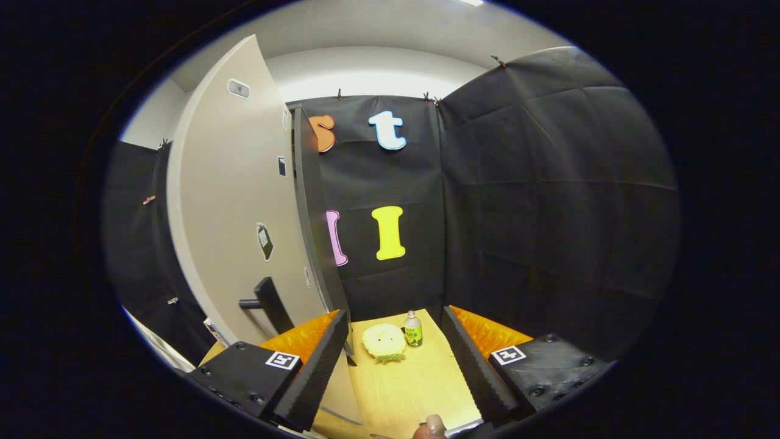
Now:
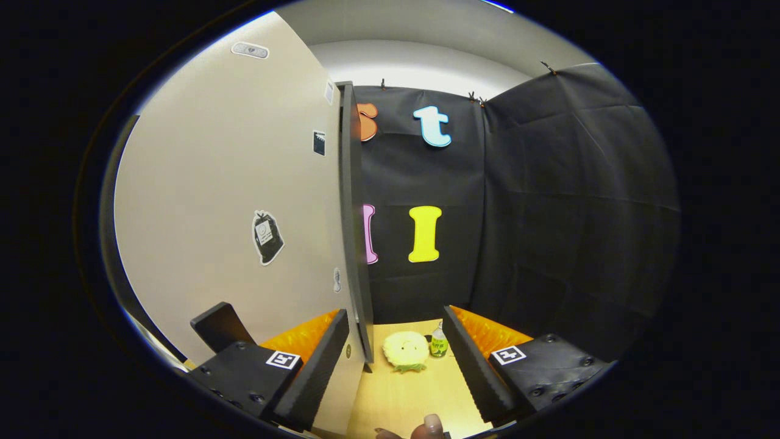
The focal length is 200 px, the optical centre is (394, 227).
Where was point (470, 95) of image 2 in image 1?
[425, 95]
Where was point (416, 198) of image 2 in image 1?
[377, 200]
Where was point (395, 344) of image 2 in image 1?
[371, 336]
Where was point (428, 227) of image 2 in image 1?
[391, 226]
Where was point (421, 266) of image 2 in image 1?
[389, 263]
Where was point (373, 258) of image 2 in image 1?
[342, 260]
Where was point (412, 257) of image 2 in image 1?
[380, 255]
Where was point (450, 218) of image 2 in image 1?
[411, 215]
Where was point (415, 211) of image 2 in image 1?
[378, 212]
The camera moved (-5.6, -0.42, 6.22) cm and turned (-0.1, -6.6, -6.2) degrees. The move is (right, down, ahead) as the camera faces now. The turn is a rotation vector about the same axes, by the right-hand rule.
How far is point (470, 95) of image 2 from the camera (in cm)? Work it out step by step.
Same point in image 1: (425, 95)
Lens distortion: too large to triangulate
Depth ≈ 85.2 cm
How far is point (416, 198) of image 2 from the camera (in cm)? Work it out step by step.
Same point in image 1: (377, 200)
Lens distortion: small
With the camera's turn undone = (377, 200) rotated by (0.1, 6.6, 6.2) degrees = (403, 199)
Disparity in x = 403 − 416 = -13 px
Pixels from centre = 403 − 394 = 9 px
Depth = (focal length × move right − pixels from centre × move ahead) / disparity = (200 × (-5.6) − 9 × 6.22) / (-13) = (-1120 − 55.98) / (-13) = -1175.98 / (-13) = 90.5 cm
